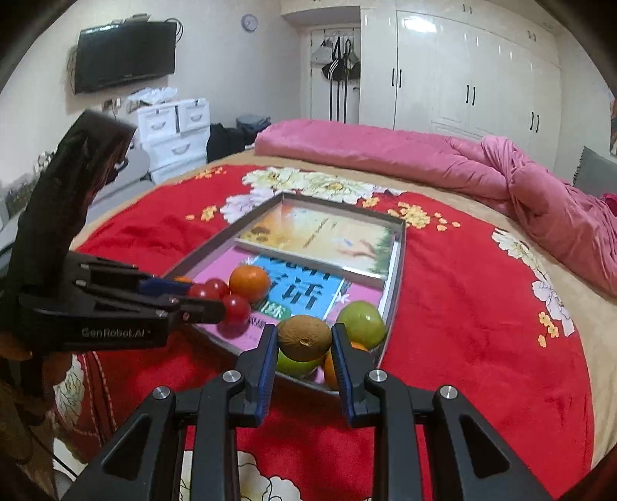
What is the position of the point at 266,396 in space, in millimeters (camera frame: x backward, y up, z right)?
(-77, -47, -15)

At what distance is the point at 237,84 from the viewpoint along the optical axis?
5.749 ft

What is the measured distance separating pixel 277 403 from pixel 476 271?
30.4cm

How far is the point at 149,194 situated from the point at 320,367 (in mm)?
553

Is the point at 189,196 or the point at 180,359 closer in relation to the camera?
the point at 180,359

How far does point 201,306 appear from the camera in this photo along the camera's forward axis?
0.150 m

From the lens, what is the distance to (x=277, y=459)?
124mm

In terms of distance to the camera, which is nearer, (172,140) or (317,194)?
(317,194)

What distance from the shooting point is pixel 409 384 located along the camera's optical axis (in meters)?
0.165

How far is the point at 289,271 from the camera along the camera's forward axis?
10.96 inches

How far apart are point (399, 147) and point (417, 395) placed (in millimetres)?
772

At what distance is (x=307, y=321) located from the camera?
114 millimetres

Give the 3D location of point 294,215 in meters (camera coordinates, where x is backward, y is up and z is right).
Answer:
(-0.381, 0.089, -0.019)

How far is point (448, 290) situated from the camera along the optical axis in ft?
0.825

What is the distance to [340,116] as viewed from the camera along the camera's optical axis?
2.809 m

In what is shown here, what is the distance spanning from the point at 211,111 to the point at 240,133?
563mm

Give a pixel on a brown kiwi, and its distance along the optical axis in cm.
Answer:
(305, 337), 10.9 cm

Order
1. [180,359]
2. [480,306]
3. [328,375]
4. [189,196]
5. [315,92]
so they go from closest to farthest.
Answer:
[328,375], [180,359], [480,306], [189,196], [315,92]
